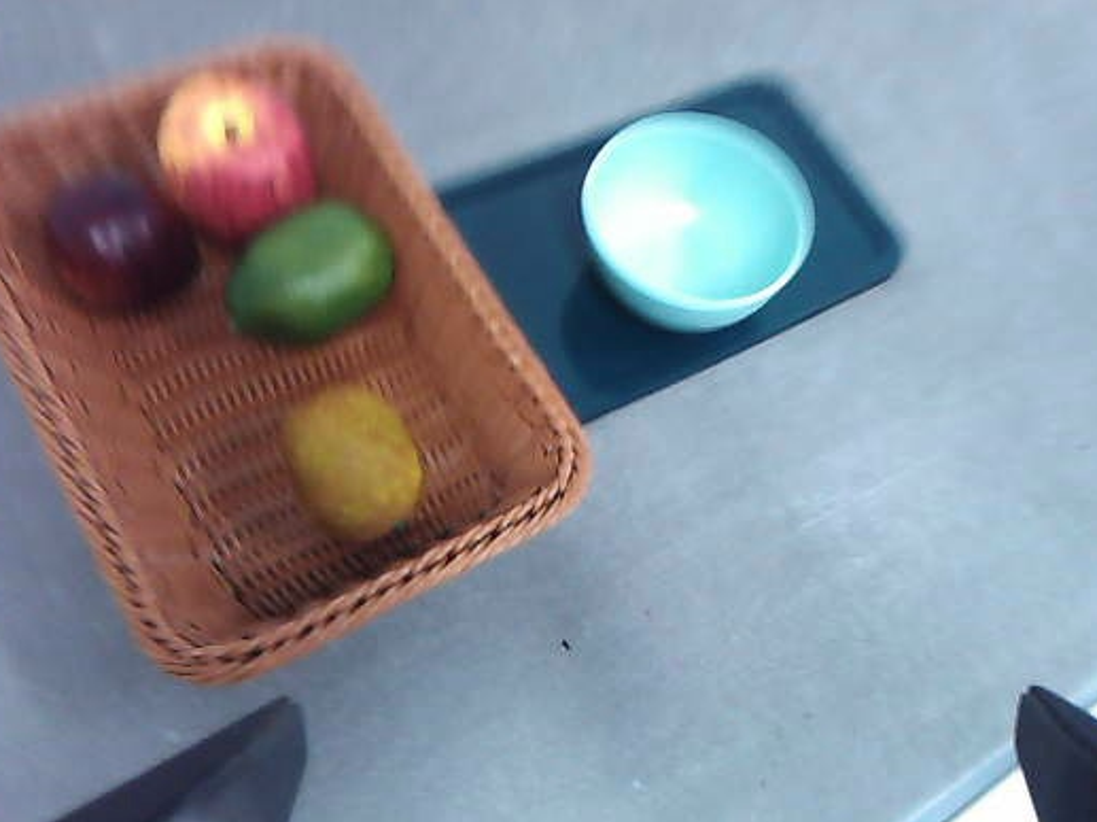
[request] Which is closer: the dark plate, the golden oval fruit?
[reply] the golden oval fruit
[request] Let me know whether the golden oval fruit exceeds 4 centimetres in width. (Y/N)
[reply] Y
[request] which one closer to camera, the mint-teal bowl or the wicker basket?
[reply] the wicker basket
